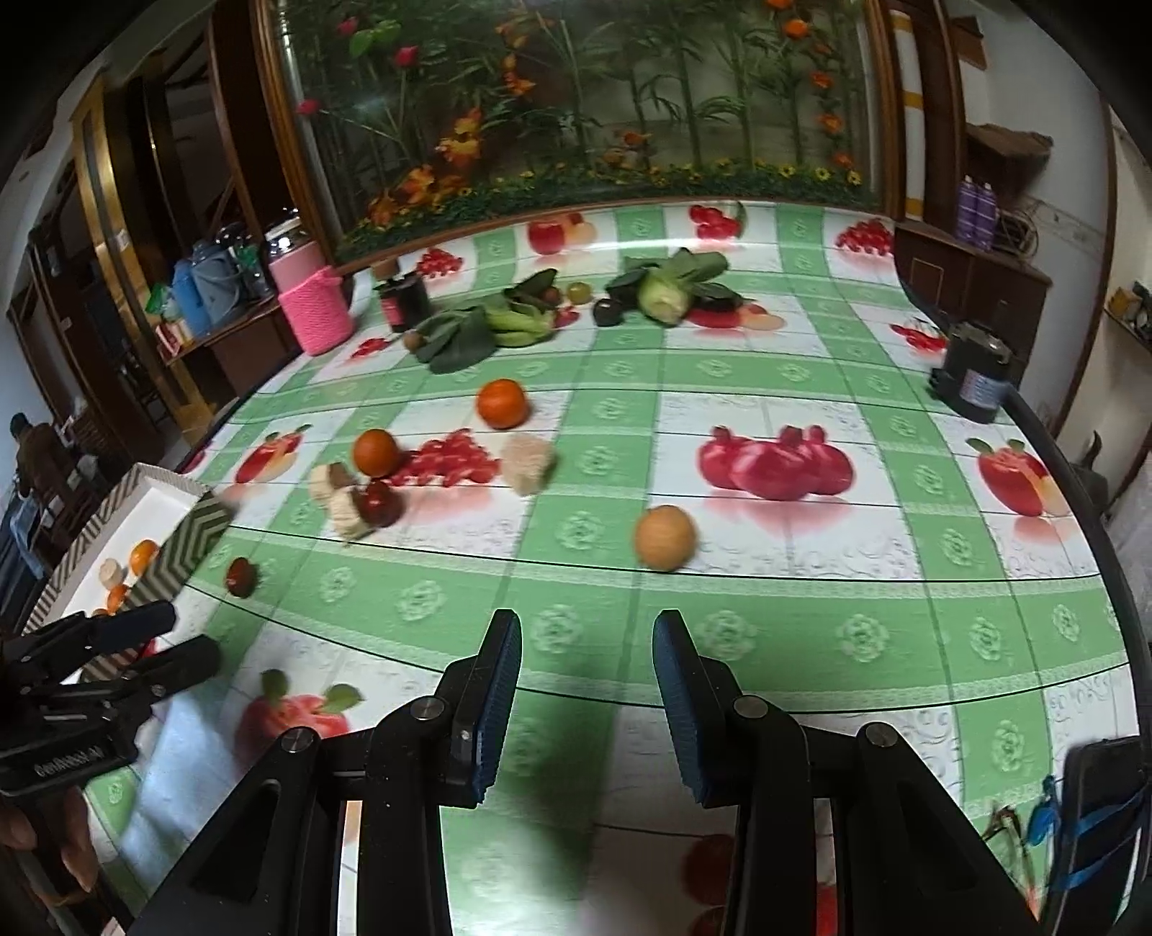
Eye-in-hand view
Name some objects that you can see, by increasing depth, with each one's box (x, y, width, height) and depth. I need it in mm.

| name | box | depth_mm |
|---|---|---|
| light brown round ball | [634, 505, 64, 67] | 175 |
| beige mushroom chunk | [327, 487, 45, 54] | 217 |
| beige mushroom chunk | [500, 432, 55, 64] | 226 |
| green leafy vegetable | [606, 248, 133, 77] | 336 |
| green leafy vegetable | [426, 305, 71, 69] | 350 |
| green leafy vegetable | [513, 269, 44, 29] | 398 |
| pink knitted bottle holder | [279, 266, 76, 90] | 441 |

